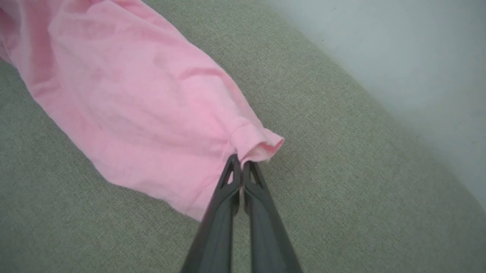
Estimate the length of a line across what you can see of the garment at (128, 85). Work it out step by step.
Real size ≈ 13.4 cm
Edge pixels: (69, 138), (183, 37)
Size in the image = sqrt((183 - 69)^2 + (138 - 37)^2) = 152 px
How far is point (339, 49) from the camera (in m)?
0.369
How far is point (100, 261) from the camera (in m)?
0.171
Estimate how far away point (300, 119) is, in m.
0.239
